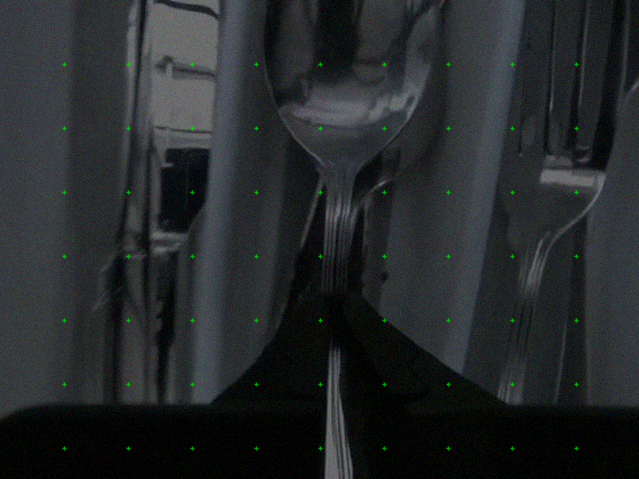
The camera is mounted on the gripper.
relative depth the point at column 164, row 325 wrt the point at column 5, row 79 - 3 centimeters
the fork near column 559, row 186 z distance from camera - 13 centimeters
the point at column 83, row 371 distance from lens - 13 centimeters
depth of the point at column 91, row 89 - 12 centimeters
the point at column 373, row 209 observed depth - 13 centimeters
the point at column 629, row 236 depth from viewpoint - 13 centimeters
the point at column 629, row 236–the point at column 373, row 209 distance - 7 centimeters
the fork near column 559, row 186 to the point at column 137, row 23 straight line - 13 centimeters
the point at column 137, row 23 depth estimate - 12 centimeters
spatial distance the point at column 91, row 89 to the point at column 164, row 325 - 7 centimeters
